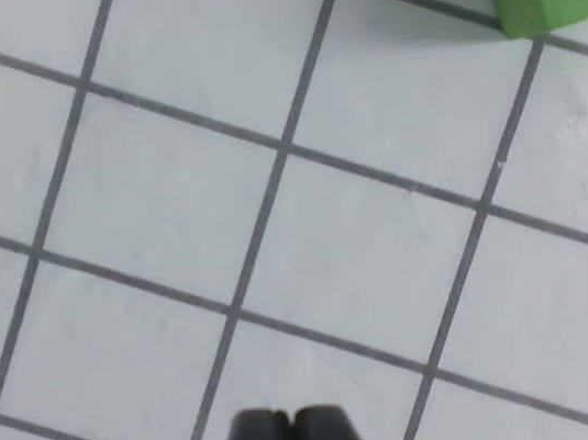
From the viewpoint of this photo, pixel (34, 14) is 9 inches away.
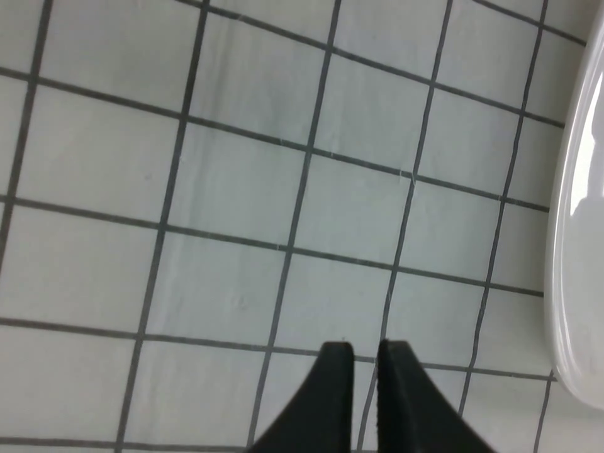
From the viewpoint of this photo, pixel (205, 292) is 8 inches away.
